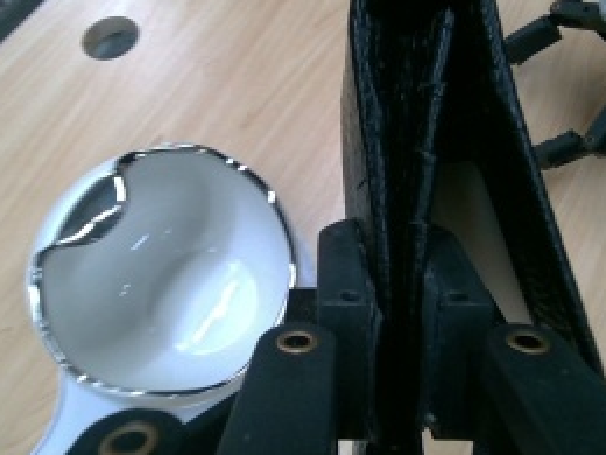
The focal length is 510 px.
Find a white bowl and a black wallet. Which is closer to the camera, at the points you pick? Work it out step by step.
White bowl: pixel (164, 264), depth: about 32.1 cm
Black wallet: pixel (432, 113), depth: about 9.2 cm
Comparison: 9.2 < 32.1
Answer: black wallet
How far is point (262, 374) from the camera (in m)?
0.066
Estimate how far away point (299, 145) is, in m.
0.379
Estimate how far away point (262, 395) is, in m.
0.062
